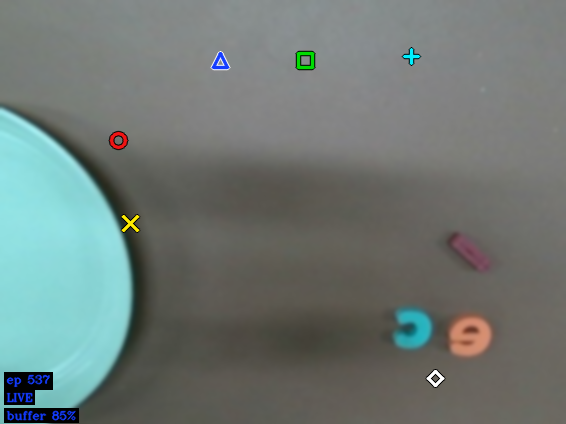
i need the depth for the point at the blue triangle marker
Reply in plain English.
I'd estimate 0.311 metres.

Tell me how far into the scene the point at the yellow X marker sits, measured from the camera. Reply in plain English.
About 0.329 metres from the camera.

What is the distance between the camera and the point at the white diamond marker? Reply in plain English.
0.346 metres from the camera.

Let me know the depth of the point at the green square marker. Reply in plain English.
0.310 metres.

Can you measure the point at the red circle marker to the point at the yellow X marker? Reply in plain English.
Approximately 0.046 metres.

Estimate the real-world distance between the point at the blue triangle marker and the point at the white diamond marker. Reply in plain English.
It's about 0.227 metres.

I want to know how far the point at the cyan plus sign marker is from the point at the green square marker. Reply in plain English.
0.056 metres

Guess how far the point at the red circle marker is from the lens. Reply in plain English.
About 0.320 metres.

